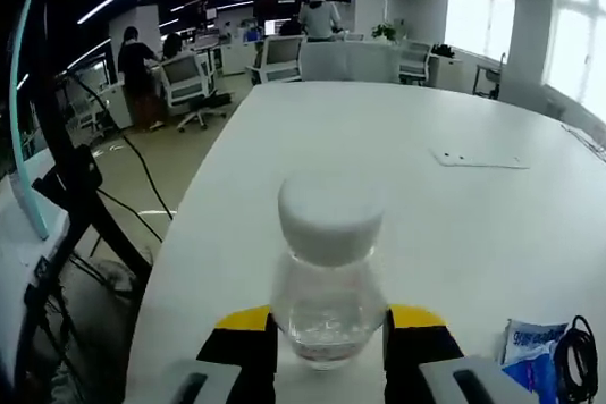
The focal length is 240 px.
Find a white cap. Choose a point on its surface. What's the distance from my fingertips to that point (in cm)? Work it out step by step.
Where the fingertips would meet: pixel (326, 295), depth ≈ 12.4 cm
White cap: pixel (329, 212), depth ≈ 6.1 cm
Ahead = object depth − fingertip depth = 6.1 − 12.4 = -6.3 cm
Right of the fingertips ≈ 0.2 cm
Down from the fingertips ≈ -4.8 cm
Distance = √(ahead² + right² + down²) = √((-6.3)² + 0.2² + (-4.8)²) = 7.9 cm
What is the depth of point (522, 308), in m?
0.192
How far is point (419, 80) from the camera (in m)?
2.778
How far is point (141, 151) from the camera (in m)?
2.035
